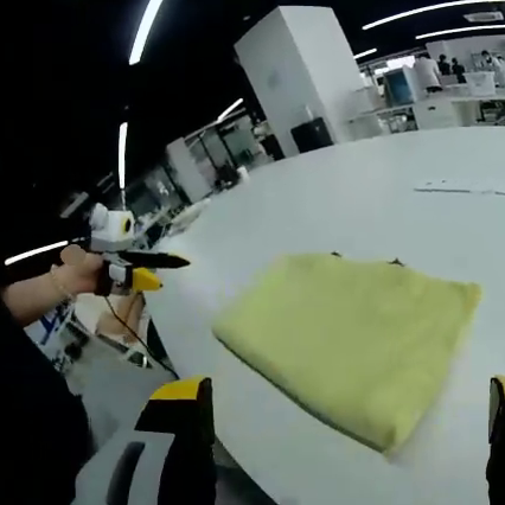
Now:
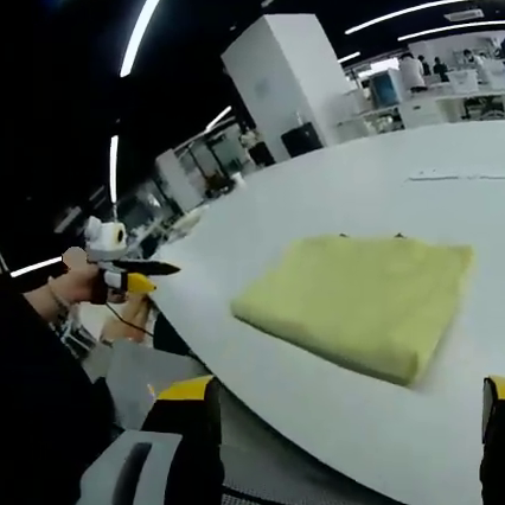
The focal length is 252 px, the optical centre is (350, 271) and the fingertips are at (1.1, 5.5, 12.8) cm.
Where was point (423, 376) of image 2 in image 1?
[405, 444]
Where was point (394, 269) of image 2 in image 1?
[386, 305]
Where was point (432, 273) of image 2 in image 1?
[429, 313]
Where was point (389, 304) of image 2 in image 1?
[376, 349]
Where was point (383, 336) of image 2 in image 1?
[365, 390]
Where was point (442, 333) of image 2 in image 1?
[432, 398]
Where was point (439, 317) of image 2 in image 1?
[430, 377]
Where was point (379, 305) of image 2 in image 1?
[365, 349]
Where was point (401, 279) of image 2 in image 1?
[393, 318]
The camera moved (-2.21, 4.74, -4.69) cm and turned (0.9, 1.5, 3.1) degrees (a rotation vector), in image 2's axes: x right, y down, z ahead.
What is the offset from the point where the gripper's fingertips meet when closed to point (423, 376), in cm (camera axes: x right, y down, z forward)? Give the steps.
Match in image 1: (405, 444)
Lens distortion: too large to triangulate
Depth ≈ 22.6 cm
Right of the camera ≈ 7.2 cm
Down from the camera ≈ 10.3 cm
From the fingertips = (right, down, depth) - fingertips = (7.2, 10.3, 22.6) - (1.1, 5.5, 12.8) = (6.1, 4.8, 9.8) cm
Between the fingers? no
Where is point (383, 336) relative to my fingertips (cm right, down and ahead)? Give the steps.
Match in image 1: (365, 390)
Lens distortion: too large to triangulate
Depth ≈ 26.2 cm
Right of the camera ≈ 3.5 cm
Down from the camera ≈ 6.9 cm
From the fingertips = (right, down, depth) - fingertips = (3.5, 6.9, 26.2) - (1.1, 5.5, 12.8) = (2.4, 1.4, 13.4) cm
Between the fingers? no
